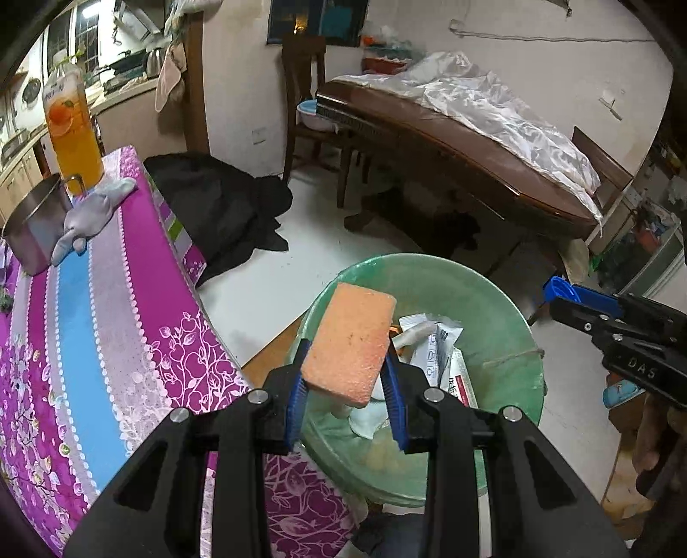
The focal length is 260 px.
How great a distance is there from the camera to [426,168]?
0.535 meters

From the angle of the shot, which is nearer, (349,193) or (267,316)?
(267,316)

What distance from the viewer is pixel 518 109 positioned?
888 mm

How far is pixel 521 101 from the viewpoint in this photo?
0.899 meters

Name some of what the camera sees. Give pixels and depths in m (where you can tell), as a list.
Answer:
- orange drink bottle [73, 133]
- brown wooden table [451, 142]: 0.486 m
- green bag [481, 301]: 0.280 m
- orange sponge [350, 341]: 0.102 m
- grey rag [92, 215]
- black cloth [223, 206]: 1.106 m

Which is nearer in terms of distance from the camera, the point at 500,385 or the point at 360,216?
the point at 500,385

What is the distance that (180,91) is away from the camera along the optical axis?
2.681 ft

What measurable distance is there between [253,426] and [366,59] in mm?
1999

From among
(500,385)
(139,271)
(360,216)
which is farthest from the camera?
(360,216)

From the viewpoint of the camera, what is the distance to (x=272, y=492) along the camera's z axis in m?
0.132

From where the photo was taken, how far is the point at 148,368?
6.42 inches

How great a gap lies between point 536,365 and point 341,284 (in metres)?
0.240

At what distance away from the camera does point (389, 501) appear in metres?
0.139

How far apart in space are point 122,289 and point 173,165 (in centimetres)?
127.0

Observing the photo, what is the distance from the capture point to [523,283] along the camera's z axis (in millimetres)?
1305

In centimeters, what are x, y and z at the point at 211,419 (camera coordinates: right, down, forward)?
(-4.2, 4.3, 6.6)

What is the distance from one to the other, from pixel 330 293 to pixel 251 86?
141.2 centimetres

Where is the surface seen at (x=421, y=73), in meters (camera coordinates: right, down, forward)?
(0.422, -1.179, 1.084)
